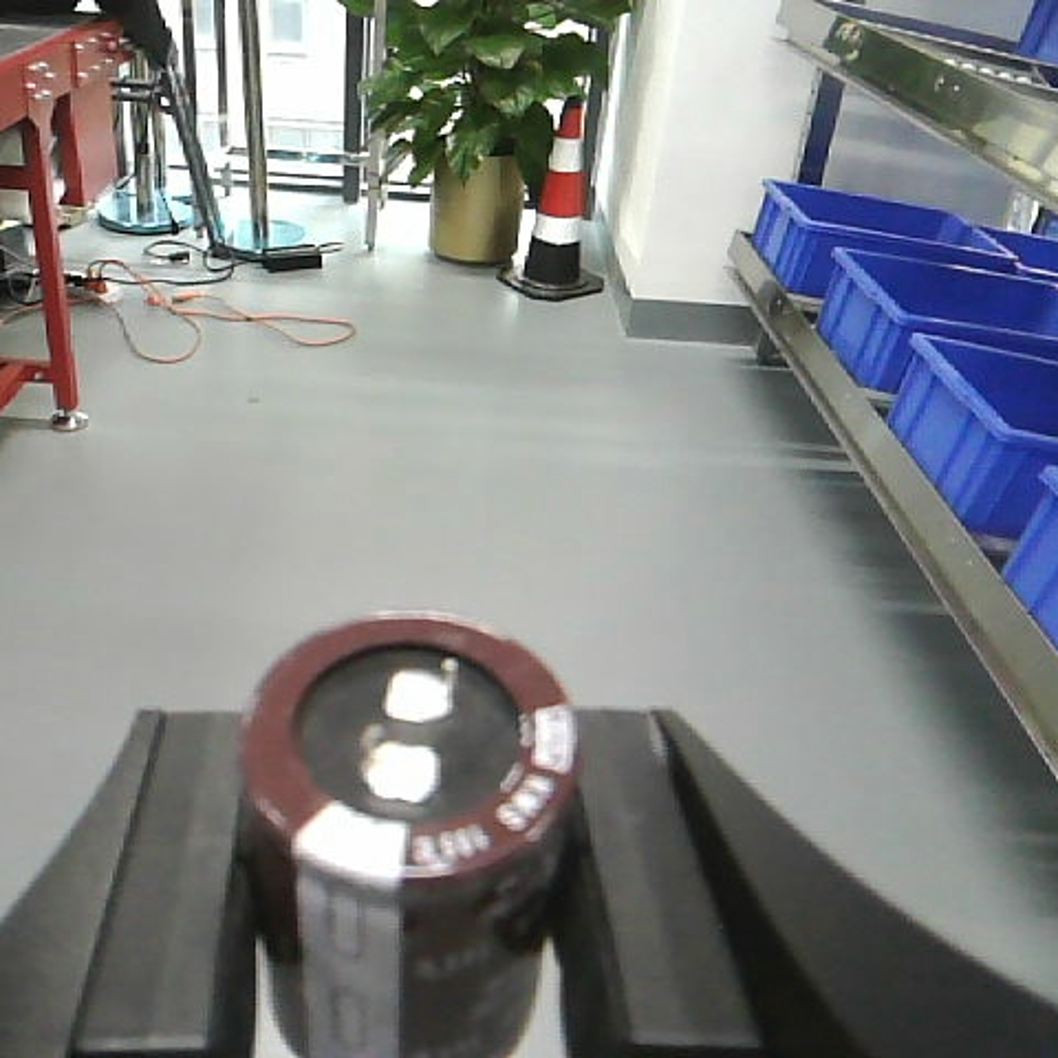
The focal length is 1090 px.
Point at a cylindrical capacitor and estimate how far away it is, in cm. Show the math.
Location: (408, 739)
Endpoints: (250, 835), (565, 835)
Span in pixels = 565 - 250 = 315 px
Actual span ≈ 2.7 cm
Distance from the camera = focal length * actual span / span in pixels = 1090 * 2.7 / 315 = 9.3 cm
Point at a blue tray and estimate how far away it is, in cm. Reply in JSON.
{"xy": [986, 417], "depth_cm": 150.9}
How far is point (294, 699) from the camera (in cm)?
10.3
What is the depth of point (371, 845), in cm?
9.1
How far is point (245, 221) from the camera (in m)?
3.432
